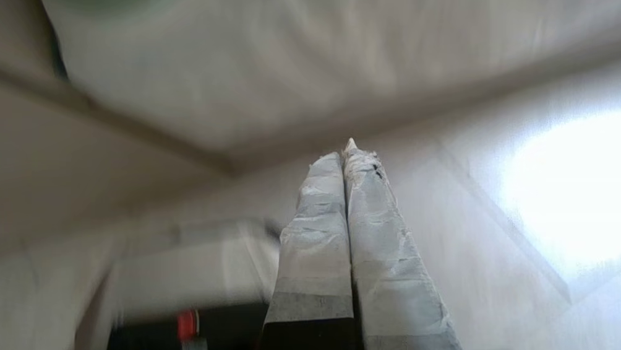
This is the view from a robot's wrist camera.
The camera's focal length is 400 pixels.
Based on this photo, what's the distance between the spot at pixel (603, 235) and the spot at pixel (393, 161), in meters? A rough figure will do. 0.35m
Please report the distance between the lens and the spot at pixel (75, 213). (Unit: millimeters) 716mm
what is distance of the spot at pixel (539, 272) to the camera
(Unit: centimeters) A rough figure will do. 64cm
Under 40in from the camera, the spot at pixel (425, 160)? Yes
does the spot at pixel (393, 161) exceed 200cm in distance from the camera No
